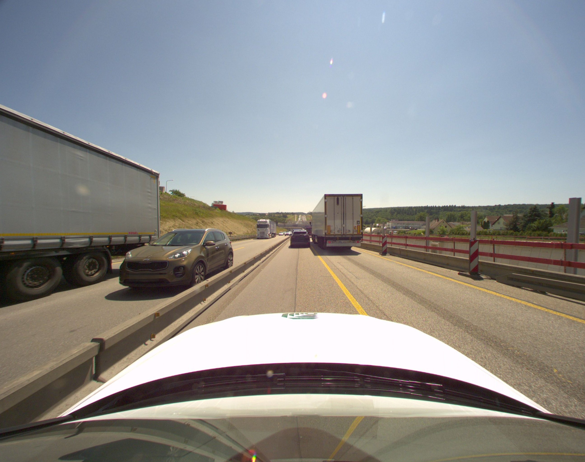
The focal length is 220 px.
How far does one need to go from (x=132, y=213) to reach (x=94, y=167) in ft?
5.87

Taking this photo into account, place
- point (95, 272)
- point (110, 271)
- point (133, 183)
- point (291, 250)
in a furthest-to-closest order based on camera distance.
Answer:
point (291, 250) > point (133, 183) > point (110, 271) > point (95, 272)

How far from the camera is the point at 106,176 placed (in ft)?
22.1

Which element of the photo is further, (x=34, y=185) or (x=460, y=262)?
(x=460, y=262)

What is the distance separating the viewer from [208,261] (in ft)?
21.6

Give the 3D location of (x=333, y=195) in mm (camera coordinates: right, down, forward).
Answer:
(2438, -2264, 14651)

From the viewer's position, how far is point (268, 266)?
927 centimetres

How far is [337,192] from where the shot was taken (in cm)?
1455

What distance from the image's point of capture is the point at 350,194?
14.5 meters

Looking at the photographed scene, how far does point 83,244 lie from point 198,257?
10.0 ft

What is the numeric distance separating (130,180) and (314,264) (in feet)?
25.3

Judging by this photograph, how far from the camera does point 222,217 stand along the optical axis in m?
60.0

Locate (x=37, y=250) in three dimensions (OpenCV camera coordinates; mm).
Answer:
(-5822, 461, 4912)

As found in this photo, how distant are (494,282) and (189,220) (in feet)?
125

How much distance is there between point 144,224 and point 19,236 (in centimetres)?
377

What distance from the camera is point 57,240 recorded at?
5315 millimetres

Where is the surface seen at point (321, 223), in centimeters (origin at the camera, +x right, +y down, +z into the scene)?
(196, -50, 1724)

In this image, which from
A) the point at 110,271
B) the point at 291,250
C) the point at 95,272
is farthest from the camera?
the point at 291,250

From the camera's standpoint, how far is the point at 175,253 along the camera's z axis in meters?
5.72

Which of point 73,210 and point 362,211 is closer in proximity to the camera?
point 73,210

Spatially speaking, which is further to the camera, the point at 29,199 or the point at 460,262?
the point at 460,262

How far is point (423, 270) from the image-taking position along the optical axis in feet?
26.6

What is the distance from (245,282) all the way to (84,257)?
4.45 m
